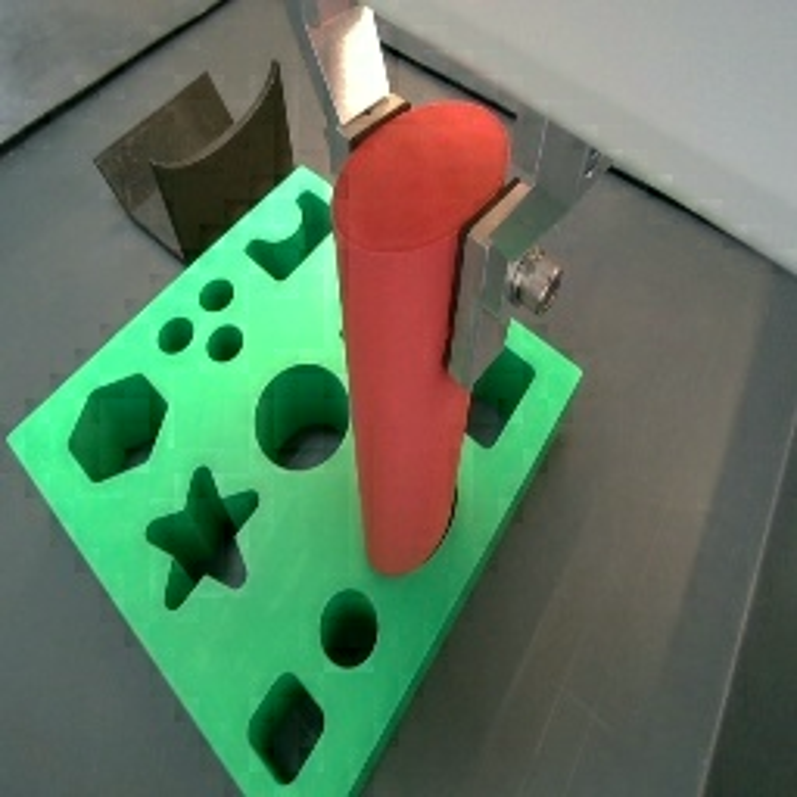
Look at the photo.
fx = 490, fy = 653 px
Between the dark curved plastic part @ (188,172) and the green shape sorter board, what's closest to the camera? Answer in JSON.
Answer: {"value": "green shape sorter board"}
